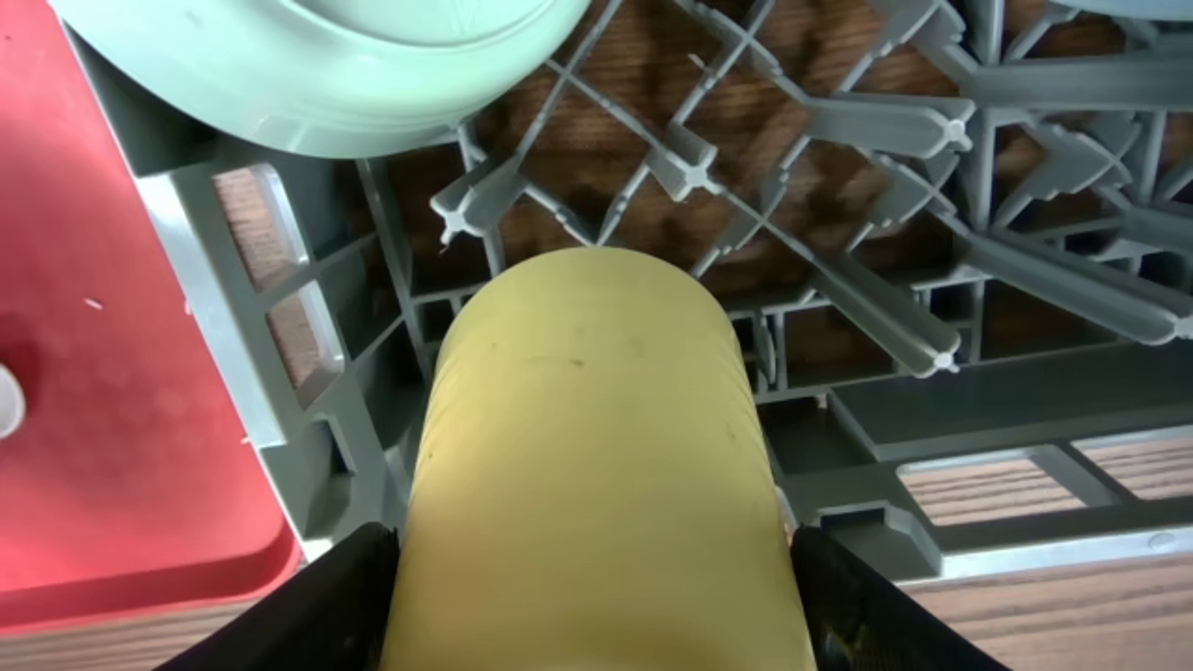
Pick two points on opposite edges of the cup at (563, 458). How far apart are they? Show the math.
True span ≈ 5.5 cm
Endpoints: (418, 458), (768, 458)
Span in pixels = 768 - 418 = 350 px
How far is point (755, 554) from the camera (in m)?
0.078
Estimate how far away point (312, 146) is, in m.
0.126
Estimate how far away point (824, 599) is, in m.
0.080
